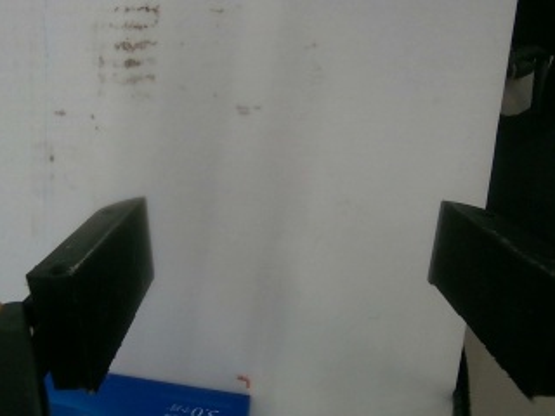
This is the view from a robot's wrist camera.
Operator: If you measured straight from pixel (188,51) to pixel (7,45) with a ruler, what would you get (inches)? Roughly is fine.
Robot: Around 5 inches.
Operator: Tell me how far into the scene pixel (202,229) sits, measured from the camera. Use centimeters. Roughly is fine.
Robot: Around 25 centimeters.
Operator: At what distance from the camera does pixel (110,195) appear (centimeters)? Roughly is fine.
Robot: Around 25 centimeters.
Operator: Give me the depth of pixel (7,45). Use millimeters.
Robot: Around 243 millimeters.
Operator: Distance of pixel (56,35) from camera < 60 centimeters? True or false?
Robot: True.
